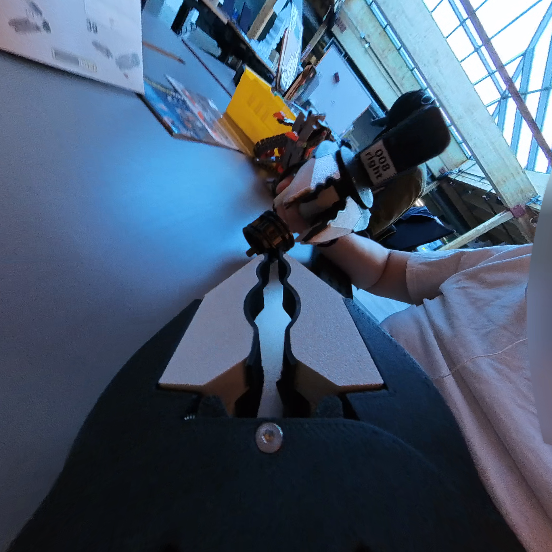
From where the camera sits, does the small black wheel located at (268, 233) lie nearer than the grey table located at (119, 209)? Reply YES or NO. YES
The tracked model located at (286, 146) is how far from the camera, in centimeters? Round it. Its depth is about 50 centimeters.
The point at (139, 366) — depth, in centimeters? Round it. It's roughly 7 centimeters from the lens.
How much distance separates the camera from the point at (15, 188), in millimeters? Roughly 145 millimeters.
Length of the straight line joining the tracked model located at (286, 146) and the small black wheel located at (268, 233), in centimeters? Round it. About 44 centimeters.
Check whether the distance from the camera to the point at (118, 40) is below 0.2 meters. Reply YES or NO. NO
